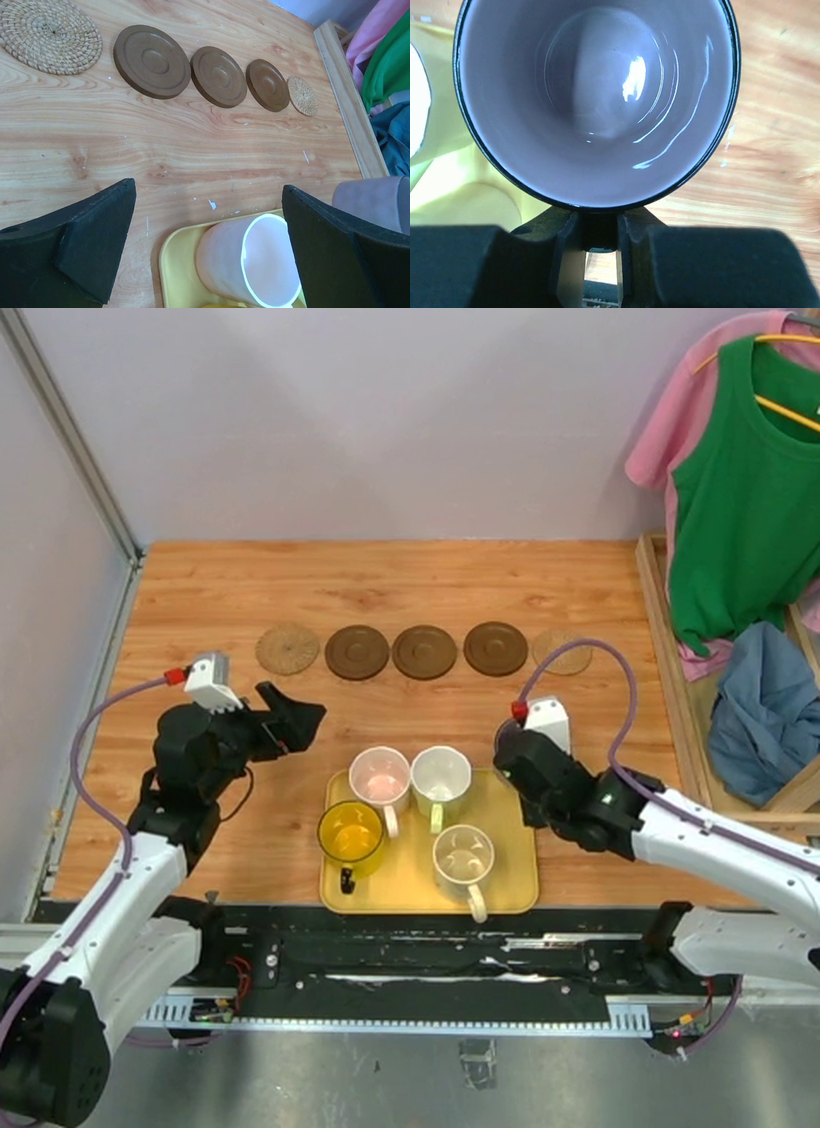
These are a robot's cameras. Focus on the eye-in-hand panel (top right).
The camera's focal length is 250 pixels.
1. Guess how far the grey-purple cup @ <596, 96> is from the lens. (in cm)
13.9 cm
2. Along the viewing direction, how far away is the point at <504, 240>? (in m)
0.035 m
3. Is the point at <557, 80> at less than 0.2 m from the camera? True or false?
true
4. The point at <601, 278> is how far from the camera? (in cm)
25.4 cm
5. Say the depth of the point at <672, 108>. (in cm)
11.4 cm
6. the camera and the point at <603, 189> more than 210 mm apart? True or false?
false
